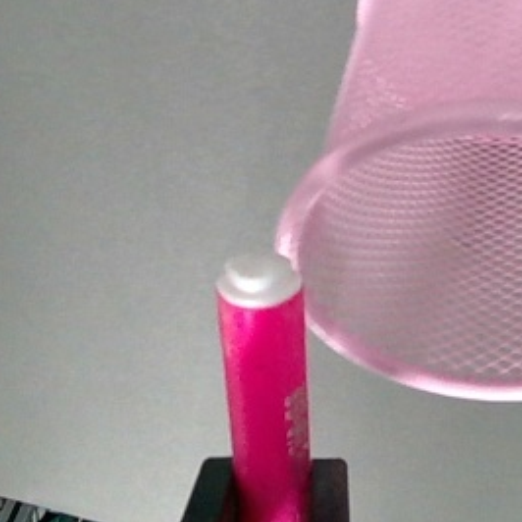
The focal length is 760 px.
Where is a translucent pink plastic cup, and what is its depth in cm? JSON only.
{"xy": [499, 234], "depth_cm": 19.9}
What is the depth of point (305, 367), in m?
0.129
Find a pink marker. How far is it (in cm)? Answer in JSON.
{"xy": [260, 287], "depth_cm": 11.8}
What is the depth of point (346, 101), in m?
0.157
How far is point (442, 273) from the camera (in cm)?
19.4
